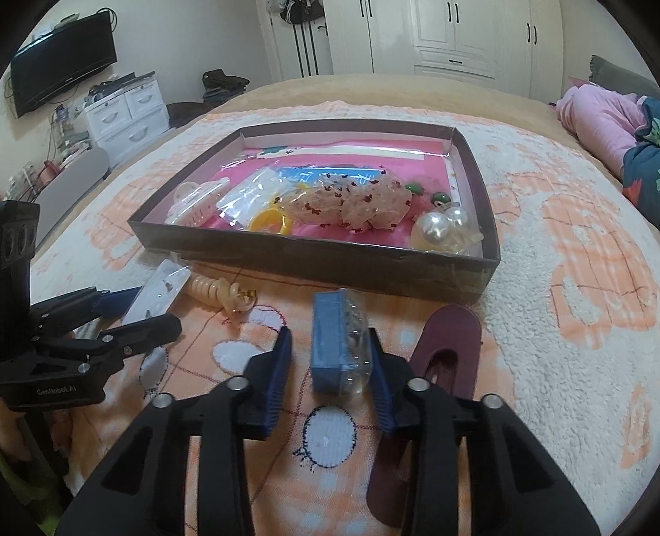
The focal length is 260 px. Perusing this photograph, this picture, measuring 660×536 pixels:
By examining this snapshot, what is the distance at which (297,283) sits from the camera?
6.49 inches

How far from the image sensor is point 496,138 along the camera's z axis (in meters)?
0.32

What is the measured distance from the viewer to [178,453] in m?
0.05

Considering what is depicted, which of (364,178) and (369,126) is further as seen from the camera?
(369,126)

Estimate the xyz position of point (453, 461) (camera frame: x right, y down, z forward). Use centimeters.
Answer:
(3.0, 4.7, 4.3)

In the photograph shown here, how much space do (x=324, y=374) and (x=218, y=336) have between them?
80 mm

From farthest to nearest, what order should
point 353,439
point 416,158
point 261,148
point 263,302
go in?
1. point 261,148
2. point 416,158
3. point 263,302
4. point 353,439

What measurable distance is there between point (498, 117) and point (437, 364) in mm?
661

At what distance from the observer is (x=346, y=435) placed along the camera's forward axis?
3.81 inches

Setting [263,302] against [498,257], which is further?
[263,302]

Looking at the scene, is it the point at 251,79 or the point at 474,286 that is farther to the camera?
the point at 251,79

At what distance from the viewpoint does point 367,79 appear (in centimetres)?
92.9

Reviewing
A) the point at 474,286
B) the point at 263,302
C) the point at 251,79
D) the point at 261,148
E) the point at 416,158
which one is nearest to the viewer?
the point at 474,286

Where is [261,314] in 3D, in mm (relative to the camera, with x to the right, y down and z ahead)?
(-41, 28, 151)

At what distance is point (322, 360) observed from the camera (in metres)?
0.09

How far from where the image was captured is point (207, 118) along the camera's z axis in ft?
2.01

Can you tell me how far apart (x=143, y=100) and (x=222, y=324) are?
168.4 centimetres

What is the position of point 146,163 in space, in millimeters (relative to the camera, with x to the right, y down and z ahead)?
(-406, -236, 426)

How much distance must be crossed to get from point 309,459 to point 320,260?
105 millimetres

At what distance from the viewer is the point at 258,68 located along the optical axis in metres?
2.29

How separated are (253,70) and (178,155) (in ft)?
9.31

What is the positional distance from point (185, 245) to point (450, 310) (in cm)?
18.8

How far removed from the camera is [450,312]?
115mm
